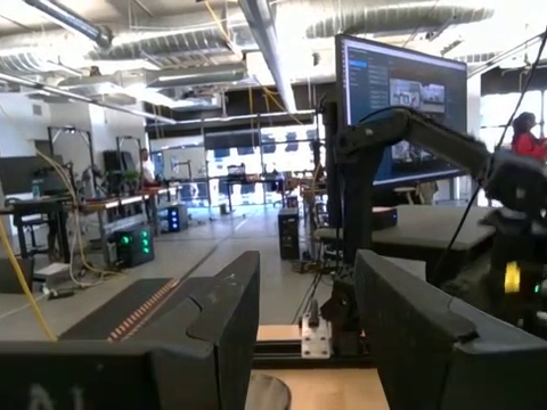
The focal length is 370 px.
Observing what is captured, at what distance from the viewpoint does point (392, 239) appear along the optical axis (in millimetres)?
986

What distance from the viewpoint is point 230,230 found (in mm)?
6073

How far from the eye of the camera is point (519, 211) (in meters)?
0.43

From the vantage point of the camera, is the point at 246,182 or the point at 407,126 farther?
the point at 246,182

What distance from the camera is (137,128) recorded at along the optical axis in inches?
238.96

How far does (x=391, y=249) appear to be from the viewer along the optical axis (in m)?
0.98

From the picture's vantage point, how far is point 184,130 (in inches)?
242.78

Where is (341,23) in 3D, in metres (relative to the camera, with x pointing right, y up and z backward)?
(0.757, 2.028, -4.117)

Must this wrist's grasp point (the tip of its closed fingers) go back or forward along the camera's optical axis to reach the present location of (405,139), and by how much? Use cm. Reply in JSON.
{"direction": "forward", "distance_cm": 42.2}

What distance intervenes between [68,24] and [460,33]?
447.8 cm

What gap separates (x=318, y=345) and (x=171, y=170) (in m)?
5.68

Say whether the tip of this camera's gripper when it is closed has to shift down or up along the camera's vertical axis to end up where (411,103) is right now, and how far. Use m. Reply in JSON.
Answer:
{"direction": "up", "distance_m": 0.347}

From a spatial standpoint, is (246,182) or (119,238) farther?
(246,182)

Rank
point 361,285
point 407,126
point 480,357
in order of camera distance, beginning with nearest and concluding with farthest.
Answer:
point 480,357 < point 361,285 < point 407,126

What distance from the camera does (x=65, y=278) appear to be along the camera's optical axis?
422.3 centimetres

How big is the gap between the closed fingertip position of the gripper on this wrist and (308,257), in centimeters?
443.6

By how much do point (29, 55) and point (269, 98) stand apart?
10.800 feet

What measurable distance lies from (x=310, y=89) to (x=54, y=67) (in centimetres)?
364.4

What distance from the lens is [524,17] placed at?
4.11 m

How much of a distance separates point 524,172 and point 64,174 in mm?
4799

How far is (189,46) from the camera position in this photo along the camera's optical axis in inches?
174.05

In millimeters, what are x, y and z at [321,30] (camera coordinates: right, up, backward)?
(554, 1999, -4218)

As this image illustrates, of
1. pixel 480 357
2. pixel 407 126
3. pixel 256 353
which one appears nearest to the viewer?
pixel 480 357

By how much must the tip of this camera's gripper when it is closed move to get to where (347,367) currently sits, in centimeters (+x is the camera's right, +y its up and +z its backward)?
(12.1, -26.7, -53.7)

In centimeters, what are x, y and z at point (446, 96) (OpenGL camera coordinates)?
(61.5, 38.8, -131.5)

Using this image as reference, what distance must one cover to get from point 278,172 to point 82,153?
9.604ft
